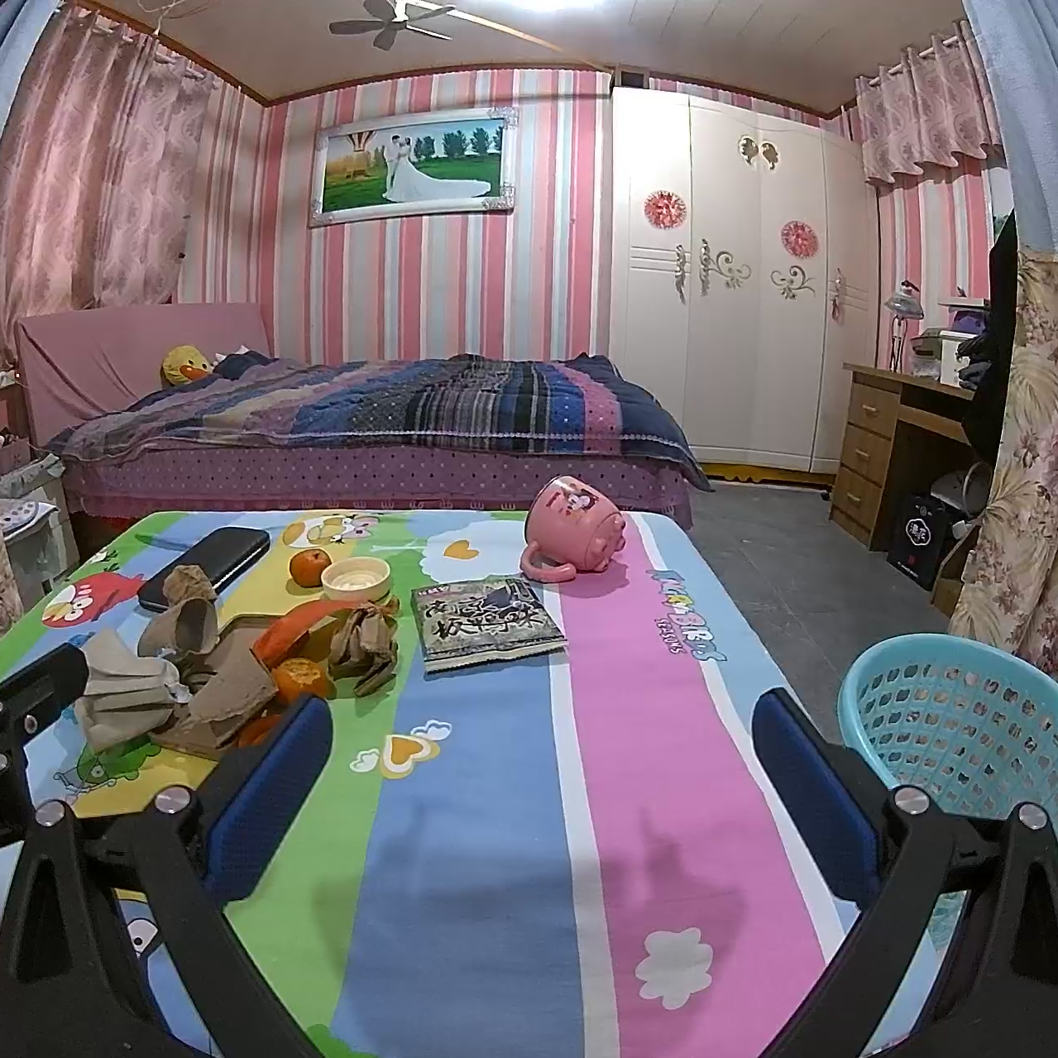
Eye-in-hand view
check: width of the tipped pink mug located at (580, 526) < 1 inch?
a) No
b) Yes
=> a
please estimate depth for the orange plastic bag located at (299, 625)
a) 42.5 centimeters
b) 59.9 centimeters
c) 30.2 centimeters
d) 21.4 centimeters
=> c
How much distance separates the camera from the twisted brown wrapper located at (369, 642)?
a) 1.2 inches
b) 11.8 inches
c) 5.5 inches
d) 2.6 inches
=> b
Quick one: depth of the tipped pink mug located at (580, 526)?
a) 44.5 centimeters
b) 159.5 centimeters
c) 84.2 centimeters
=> a
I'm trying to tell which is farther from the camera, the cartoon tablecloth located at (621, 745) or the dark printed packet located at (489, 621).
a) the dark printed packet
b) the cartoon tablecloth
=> a
